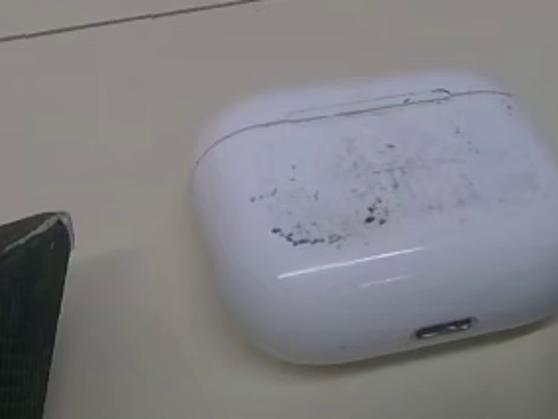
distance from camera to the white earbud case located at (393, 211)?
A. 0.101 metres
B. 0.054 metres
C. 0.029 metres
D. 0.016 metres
A.
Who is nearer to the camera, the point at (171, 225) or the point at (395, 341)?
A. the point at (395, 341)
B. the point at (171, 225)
A.
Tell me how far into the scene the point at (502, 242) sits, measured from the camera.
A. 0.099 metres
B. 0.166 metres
A.
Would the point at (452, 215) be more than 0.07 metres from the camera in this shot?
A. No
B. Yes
B.
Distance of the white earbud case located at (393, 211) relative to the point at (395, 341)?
0.017 metres
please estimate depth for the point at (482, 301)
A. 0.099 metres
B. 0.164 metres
A.
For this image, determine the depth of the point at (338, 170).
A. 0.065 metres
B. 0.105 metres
B.
